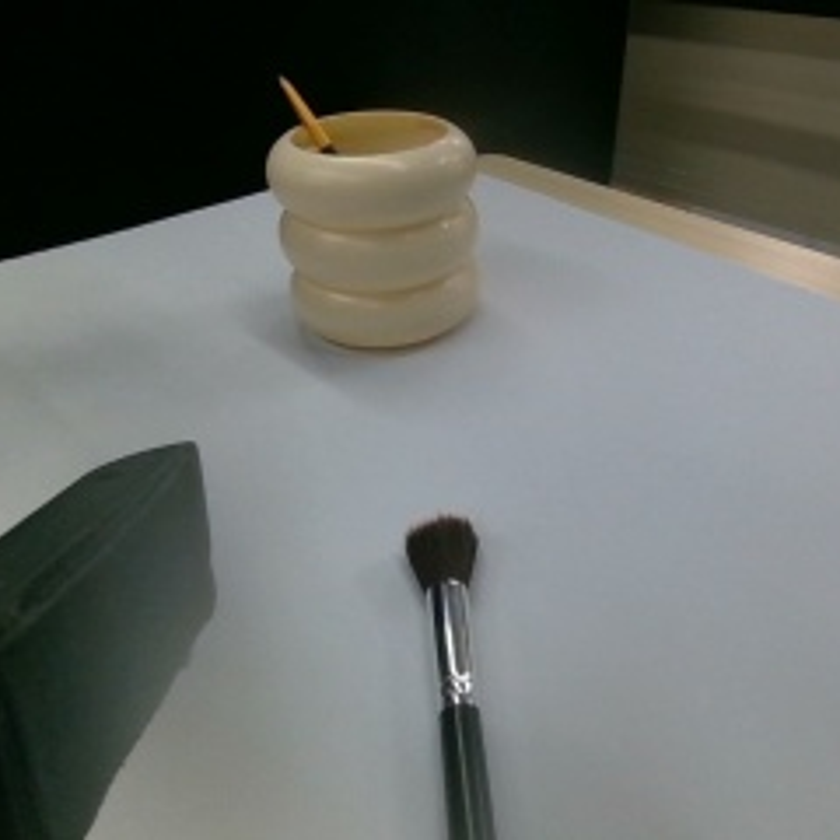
How broad is the cream ribbed cup at (376, 236)? Tell me briefly.
=> About 9.6 cm.
I'd like the distance from the camera to the thin orange-tipped stick at (299, 106). Tell me briefly.
=> Maybe 37.9 cm.
